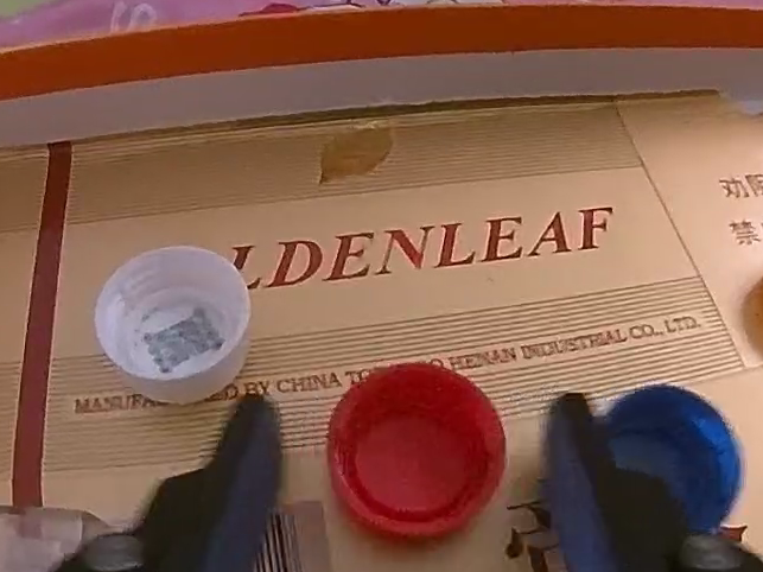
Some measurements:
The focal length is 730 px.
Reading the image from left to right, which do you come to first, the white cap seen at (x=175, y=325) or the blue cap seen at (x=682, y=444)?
the white cap
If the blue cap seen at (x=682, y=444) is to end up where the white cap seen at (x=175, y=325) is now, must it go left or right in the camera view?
left
